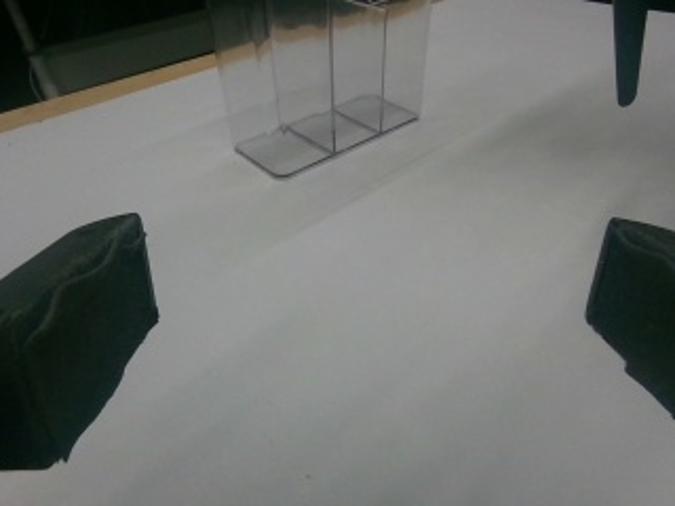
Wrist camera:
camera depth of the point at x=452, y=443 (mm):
153
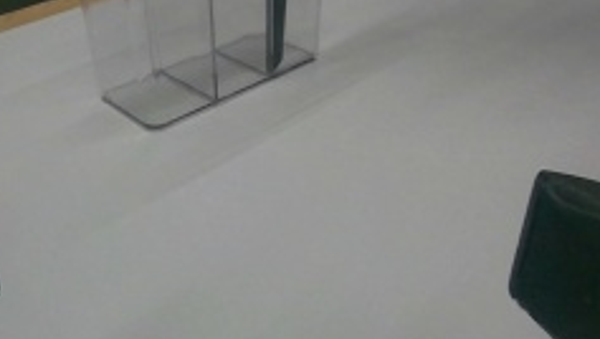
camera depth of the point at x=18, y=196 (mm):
238
